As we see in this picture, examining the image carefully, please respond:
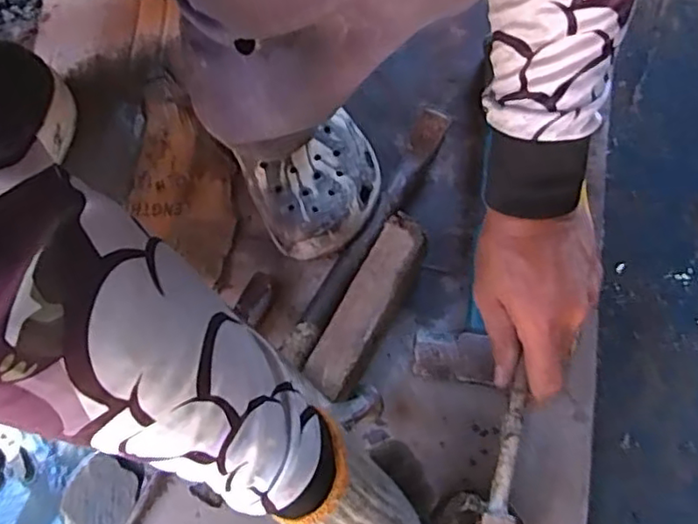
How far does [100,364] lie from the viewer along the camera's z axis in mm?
238

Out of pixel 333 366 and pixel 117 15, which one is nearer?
pixel 333 366

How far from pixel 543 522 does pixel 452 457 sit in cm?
8.5

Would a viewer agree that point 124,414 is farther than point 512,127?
No

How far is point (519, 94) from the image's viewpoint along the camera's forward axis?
382mm

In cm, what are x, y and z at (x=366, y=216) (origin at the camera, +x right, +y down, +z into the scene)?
(1.5, -3.9, 54.3)

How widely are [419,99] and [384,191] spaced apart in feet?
0.36

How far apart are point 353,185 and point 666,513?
0.37 m

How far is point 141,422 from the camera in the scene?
258 mm

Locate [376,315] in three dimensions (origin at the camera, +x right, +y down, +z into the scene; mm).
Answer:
(21, 43, 502)

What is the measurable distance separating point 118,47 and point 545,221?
46.5 cm

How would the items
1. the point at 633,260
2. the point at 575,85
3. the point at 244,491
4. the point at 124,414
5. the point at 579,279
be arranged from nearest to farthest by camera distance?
the point at 124,414 → the point at 244,491 → the point at 575,85 → the point at 579,279 → the point at 633,260

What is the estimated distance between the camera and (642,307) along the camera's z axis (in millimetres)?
555

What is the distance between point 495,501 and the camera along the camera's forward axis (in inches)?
16.08

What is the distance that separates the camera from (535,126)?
0.38m

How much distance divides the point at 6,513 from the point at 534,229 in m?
0.49

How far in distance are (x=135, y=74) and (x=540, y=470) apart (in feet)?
1.73

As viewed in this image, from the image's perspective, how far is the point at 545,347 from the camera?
414 mm

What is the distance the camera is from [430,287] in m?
0.55

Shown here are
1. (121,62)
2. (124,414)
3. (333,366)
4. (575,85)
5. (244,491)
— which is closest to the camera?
(124,414)

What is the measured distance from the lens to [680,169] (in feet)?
1.93

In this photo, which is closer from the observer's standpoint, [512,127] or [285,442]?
[285,442]

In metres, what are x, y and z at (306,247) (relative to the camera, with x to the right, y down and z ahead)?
(-0.035, -0.012, 0.518)
